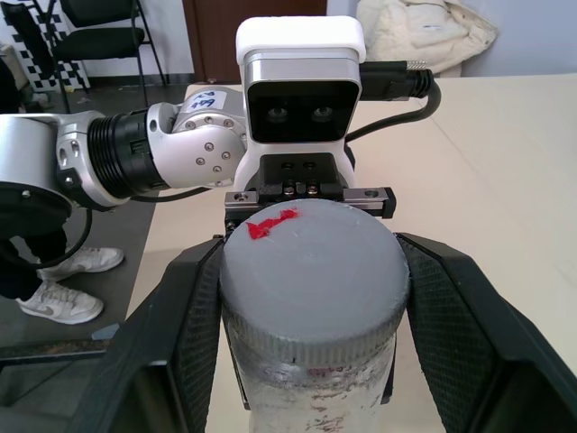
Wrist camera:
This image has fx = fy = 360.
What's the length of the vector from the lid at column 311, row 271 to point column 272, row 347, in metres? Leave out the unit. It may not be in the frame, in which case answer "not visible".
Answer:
0.020
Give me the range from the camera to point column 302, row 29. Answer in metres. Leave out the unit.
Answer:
0.124
